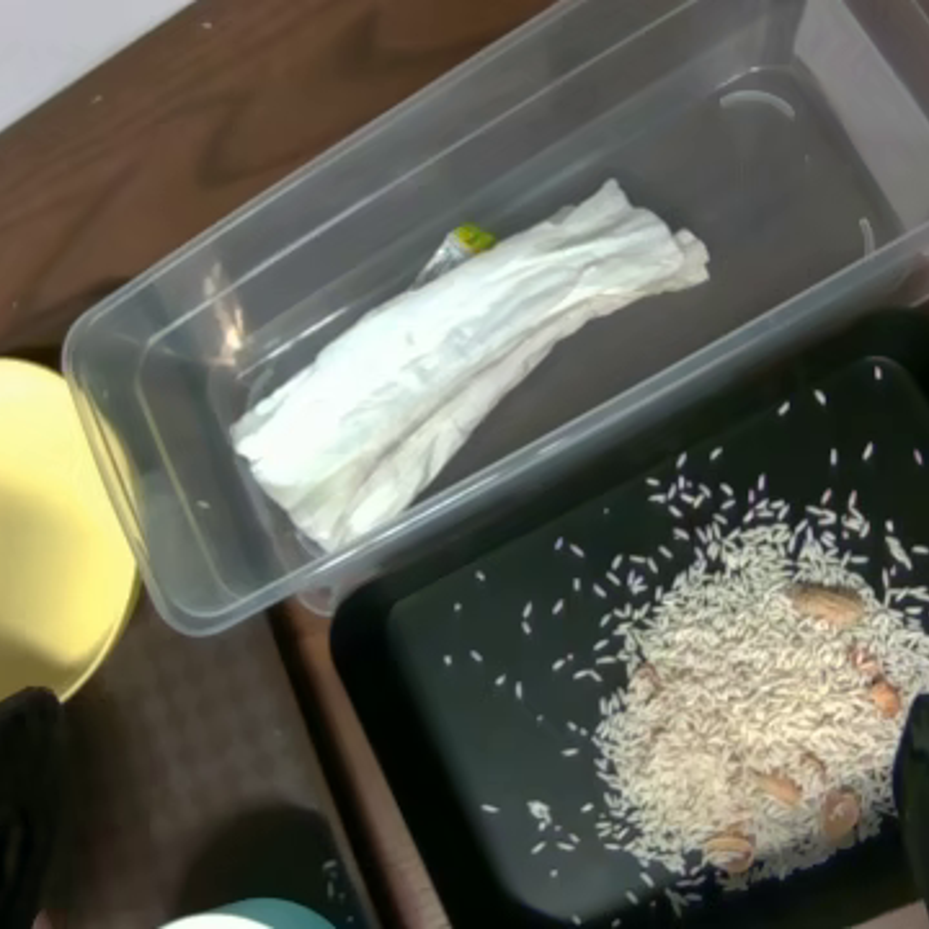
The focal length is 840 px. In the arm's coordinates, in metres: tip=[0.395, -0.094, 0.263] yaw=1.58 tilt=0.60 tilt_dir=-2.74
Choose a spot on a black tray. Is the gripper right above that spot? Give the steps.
Black tray: at (465, 739)
Going straight down, the gripper lands at: (638, 622)
Gap right in the image ≈ -0.075 m
Gap up in the image ≈ -0.052 m
Image right, in the arm's axes = (cos(yaw), sin(yaw)) = (cos(1.58), sin(1.58)) = (-0.009, 1.000)
Image up, in the arm's axes = (-sin(yaw), cos(yaw)) = (-1.000, -0.009)
Move = gap right × image right + gap up × image up = -0.075 × (-0.009, 1.000) + (-0.052) × (-1.000, -0.009) = (0.053, -0.075) m
Target = tip + move = (0.395, -0.094) + (0.053, -0.075) = (0.448, -0.169) m
Length of the move = √(0.053² + (-0.075)²) = 0.092 m
Lined up (within 0.02 m)? 0.092 ≥ 0.02, so no
